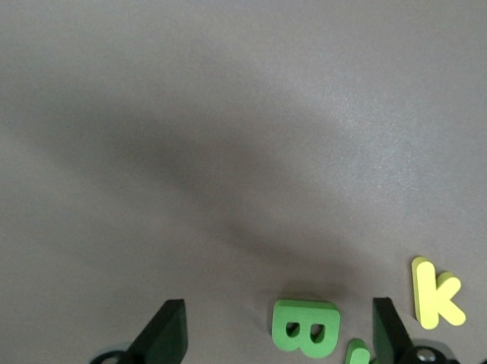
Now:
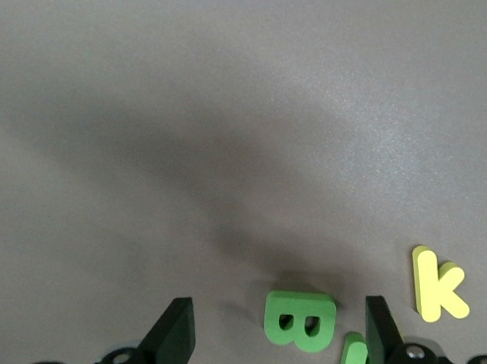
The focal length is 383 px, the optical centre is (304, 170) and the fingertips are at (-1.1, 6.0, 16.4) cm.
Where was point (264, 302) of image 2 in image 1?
[272, 310]
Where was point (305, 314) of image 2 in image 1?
[310, 322]
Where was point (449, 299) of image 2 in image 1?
[446, 307]
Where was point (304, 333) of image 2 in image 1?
[309, 340]
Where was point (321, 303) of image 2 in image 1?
[326, 311]
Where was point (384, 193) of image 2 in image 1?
[385, 207]
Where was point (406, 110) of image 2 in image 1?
[406, 129]
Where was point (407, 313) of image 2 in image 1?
[407, 320]
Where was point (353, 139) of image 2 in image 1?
[356, 156]
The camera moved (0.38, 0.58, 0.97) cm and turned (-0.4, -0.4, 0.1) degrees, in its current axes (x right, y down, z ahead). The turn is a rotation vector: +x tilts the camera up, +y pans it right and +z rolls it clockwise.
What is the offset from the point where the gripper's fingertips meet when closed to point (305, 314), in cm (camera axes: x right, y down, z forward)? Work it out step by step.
Match in image 1: (310, 322)
Lens distortion: small
With the camera's turn undone = (310, 322) rotated by (0.4, 0.4, -0.1) degrees = (313, 319)
Parallax in x = 313 - 305 = 8 px, too small to triangulate
Depth by eye ≈ 16.6 cm
Right of the camera = (x - centre x) * depth / focal length = (305 - 304) * 16.6 / 383 = 0.0 cm
Down from the camera = (y - centre y) * depth / focal length = (314 - 170) * 16.6 / 383 = 6.2 cm
Offset = (right, down, depth) - fingertips = (0.0, 6.2, 16.6) - (-1.1, 6.0, 16.4) = (1.1, 0.2, 0.2) cm
Between the fingers? yes
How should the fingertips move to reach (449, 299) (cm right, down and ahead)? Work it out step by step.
Match in image 1: (446, 307)
Lens distortion: small
With the camera's turn undone = (446, 307) rotated by (0.4, 0.4, -0.1) degrees = (449, 304)
Parallax in y = 304 - 299 = 5 px, too small to triangulate
Depth by eye ≈ 16.9 cm
Right of the camera = (x - centre x) * depth / focal length = (449 - 304) * 16.9 / 383 = 6.4 cm
Down from the camera = (y - centre y) * depth / focal length = (299 - 170) * 16.9 / 383 = 5.7 cm
Offset = (right, down, depth) - fingertips = (6.4, 5.7, 16.9) - (-1.1, 6.0, 16.4) = (7.5, -0.3, 0.5) cm
Between the fingers? no
